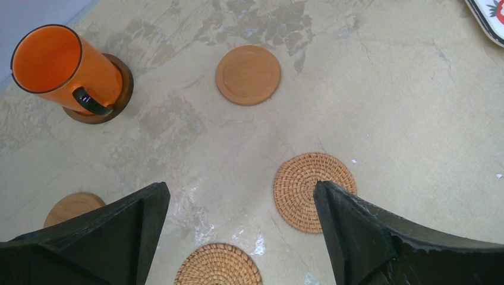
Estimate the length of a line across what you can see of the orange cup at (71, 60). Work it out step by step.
Actual size ≈ 7.9 cm
Endpoints: (54, 101), (81, 38)
Apparent size = √((81 − 54)² + (101 − 38)²) = 69 px
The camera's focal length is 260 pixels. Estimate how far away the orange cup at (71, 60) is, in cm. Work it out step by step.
Depth = focal length × actual size / apparent size = 260 × 7.9 / 69 = 29.8 cm
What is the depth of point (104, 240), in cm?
8.6
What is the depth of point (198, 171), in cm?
33.6
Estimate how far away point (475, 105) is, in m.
0.317
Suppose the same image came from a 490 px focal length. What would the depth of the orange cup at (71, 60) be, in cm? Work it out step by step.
Depth = focal length × actual size / apparent size = 490 × 7.9 / 69 = 56.1 cm
